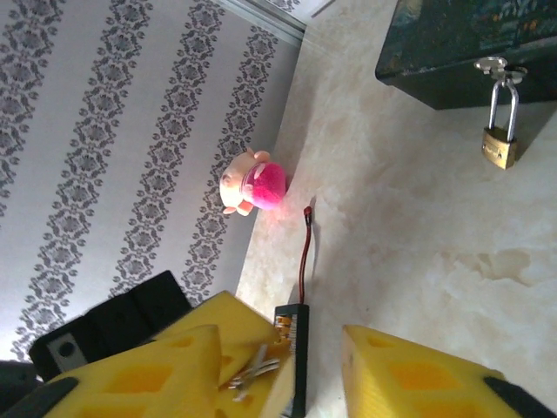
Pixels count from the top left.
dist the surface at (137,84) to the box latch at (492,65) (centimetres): 62.8
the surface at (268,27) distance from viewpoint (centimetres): 77.3
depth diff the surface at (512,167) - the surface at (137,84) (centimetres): -38.7
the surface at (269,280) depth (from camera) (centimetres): 61.0
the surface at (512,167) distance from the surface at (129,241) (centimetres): 64.8
